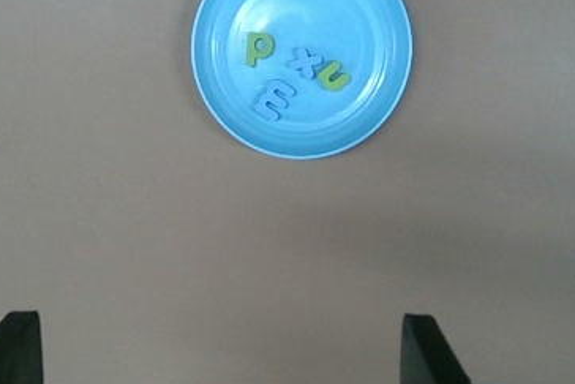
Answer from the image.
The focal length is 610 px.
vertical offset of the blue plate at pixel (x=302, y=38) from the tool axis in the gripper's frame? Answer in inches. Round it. Up by 4 in.
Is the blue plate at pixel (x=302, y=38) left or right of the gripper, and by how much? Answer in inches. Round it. Right by 2 in.
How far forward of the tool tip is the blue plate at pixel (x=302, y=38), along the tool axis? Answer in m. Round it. 0.42 m.
